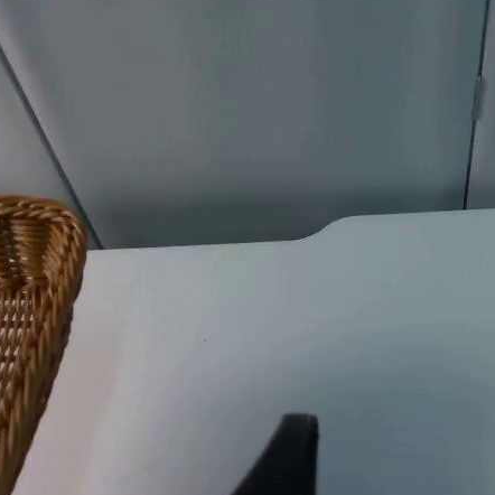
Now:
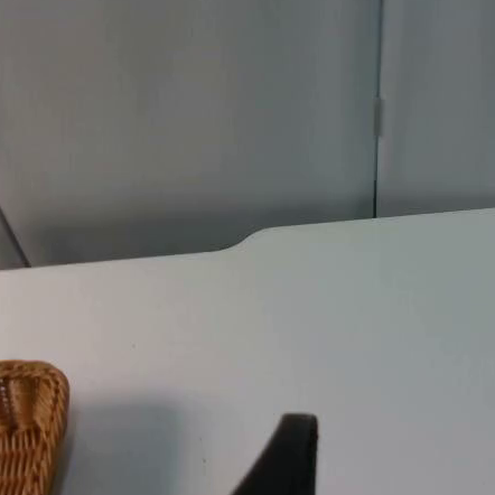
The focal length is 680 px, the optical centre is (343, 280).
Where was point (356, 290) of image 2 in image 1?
[444, 295]
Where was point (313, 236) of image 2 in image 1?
[396, 230]
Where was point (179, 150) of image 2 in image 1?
[256, 132]
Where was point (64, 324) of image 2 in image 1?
[131, 317]
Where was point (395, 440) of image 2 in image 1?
[488, 477]
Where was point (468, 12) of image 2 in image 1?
out of view
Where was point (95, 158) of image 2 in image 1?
[167, 139]
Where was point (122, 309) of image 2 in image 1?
[191, 304]
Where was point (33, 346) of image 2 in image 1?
[98, 340]
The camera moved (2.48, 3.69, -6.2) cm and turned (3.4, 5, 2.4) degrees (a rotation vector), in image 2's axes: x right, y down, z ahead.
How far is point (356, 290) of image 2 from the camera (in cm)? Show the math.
In image 1: (444, 295)
Lens distortion: small
Corrected for the turn = (444, 295) rotated by (-3.4, -5, -2.4) degrees = (386, 332)
Parallax in y = 332 - 290 = 42 px
Pixels from centre = 332 - 280 = 52 px
Depth = (focal length * move down - pixels from centre * move ahead) / parallax = (680 * 3.69 - 52 * (-6.2)) / 42 = (2509.2 - (-322.4)) / 42 = 2831.6 / 42 = 67.4 cm
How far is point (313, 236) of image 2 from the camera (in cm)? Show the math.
In image 1: (396, 230)
Lens distortion: small
Corrected for the turn = (396, 230) rotated by (-3.4, -5, -2.4) degrees = (335, 270)
Parallax in y = 270 - 236 = 34 px
Pixels from centre = 270 - 280 = -10 px
Depth = (focal length * move down - pixels from centre * move ahead) / parallax = (680 * 3.69 - (-10) * (-6.2)) / 34 = (2509.2 - 62) / 34 = 2447.2 / 34 = 72.0 cm
